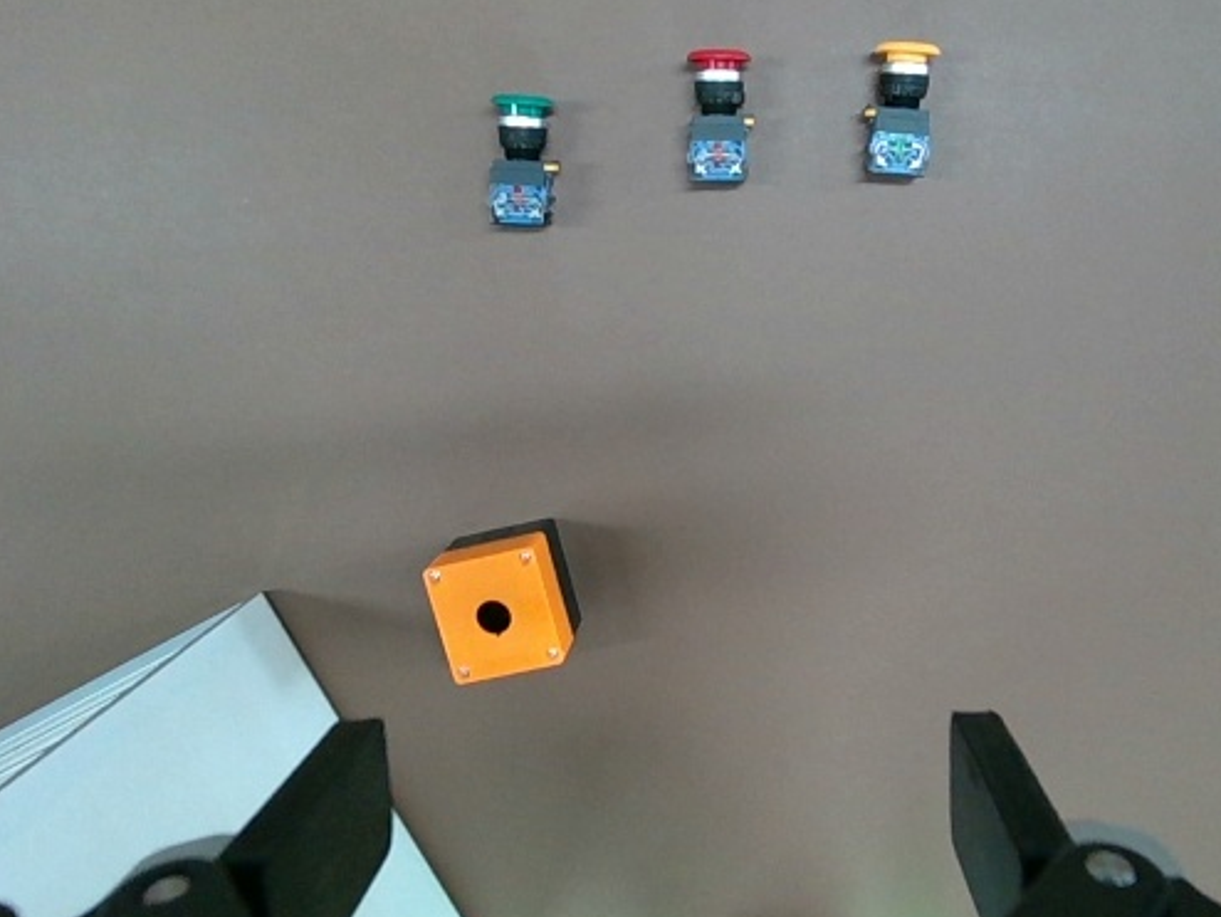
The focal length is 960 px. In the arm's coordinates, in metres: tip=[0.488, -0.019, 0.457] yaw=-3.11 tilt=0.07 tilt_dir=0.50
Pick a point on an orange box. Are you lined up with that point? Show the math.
Orange box: at (505, 604)
Where the gripper would land: (750, 372)
Offset right in the image ≈ -0.149 m
Offset up in the image ≈ -0.132 m
Image right, in the arm's axes = (cos(yaw), sin(yaw)) = (cos(-3.11), sin(-3.11)) = (-1.000, -0.032)
Image up, in the arm's axes = (-sin(yaw), cos(yaw)) = (0.032, -1.000)
Move = offset right × image right + offset up × image up = -0.149 × (-1.000, -0.032) + (-0.132) × (0.032, -1.000) = (0.145, 0.137) m
Target = tip + move = (0.488, -0.019) + (0.145, 0.137) = (0.633, 0.118) m
Distance to move = √(0.145² + 0.137²) = 0.199 m
Lined up (within 0.02 m)? 0.199 ≥ 0.02, so no
